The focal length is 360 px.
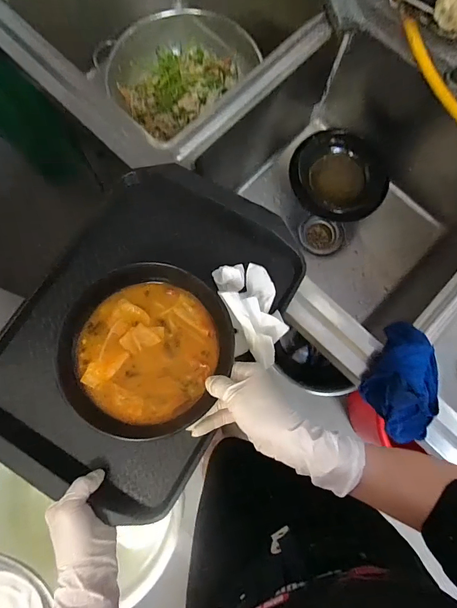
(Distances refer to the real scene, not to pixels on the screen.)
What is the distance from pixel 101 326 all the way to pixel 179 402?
12.6cm

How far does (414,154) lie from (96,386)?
918 millimetres

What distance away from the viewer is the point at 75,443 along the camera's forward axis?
0.43m

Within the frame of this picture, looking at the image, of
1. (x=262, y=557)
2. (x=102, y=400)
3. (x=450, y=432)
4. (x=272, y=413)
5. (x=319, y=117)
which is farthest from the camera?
(x=319, y=117)

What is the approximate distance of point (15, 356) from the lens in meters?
0.46

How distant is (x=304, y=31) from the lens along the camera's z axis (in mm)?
681

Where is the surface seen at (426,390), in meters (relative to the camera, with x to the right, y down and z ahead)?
(0.291, 0.128, 0.531)

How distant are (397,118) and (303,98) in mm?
254

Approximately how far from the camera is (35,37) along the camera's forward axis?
638 mm

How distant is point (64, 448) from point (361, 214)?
752 millimetres

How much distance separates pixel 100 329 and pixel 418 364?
0.45 metres

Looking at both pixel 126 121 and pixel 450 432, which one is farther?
pixel 126 121

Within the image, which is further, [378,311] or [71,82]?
[378,311]

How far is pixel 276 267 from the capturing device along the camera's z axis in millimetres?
489

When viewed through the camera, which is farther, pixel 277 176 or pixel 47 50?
pixel 277 176

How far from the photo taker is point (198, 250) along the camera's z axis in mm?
509

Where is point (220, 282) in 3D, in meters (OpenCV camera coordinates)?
(-0.011, -0.029, 0.471)

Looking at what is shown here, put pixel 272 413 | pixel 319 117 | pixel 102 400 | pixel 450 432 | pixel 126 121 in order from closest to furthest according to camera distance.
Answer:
pixel 272 413 < pixel 102 400 < pixel 450 432 < pixel 126 121 < pixel 319 117

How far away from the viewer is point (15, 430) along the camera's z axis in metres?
0.43

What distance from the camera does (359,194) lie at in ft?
2.75

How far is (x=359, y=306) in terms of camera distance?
864 millimetres

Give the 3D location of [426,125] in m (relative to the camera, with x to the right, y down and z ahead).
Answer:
(0.465, -0.421, 0.852)

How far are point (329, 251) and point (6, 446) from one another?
74.2cm
